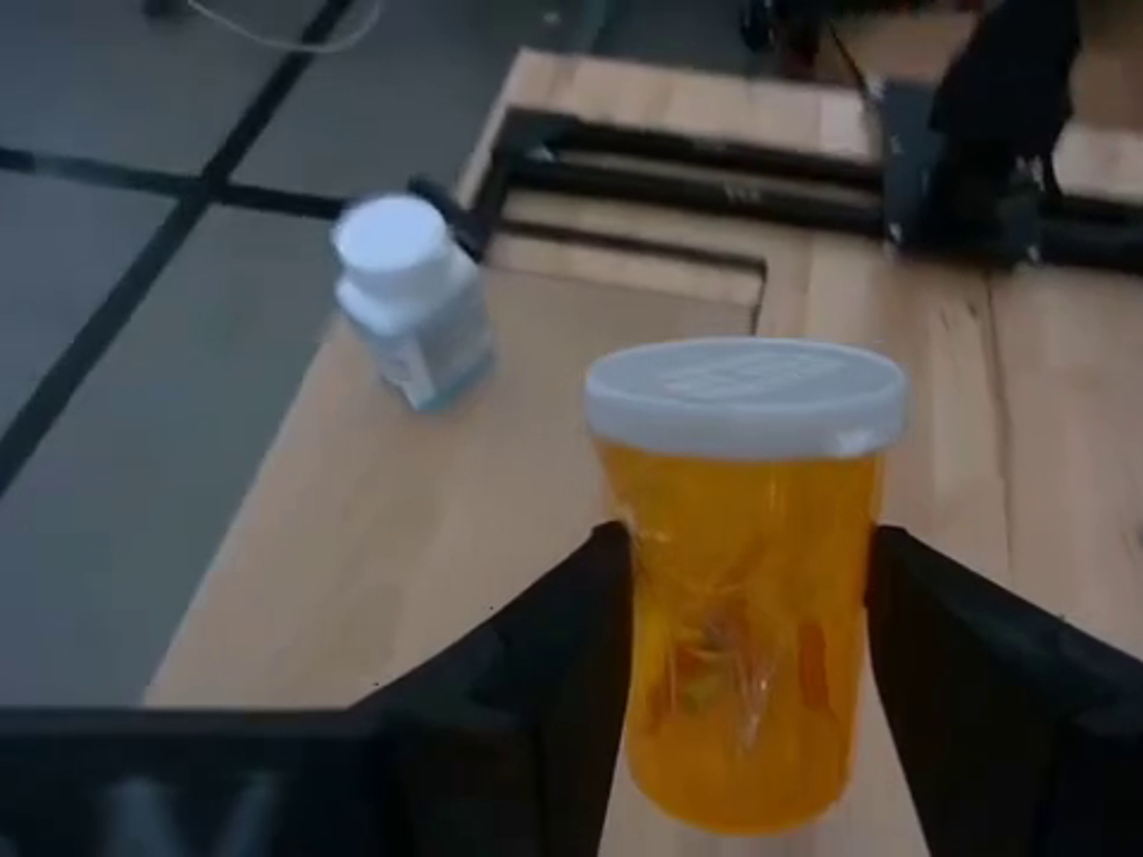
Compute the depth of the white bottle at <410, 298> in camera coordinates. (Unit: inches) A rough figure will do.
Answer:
11 in
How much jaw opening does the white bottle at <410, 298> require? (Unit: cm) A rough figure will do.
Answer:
5 cm
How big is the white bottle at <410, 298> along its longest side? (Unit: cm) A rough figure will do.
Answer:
9 cm
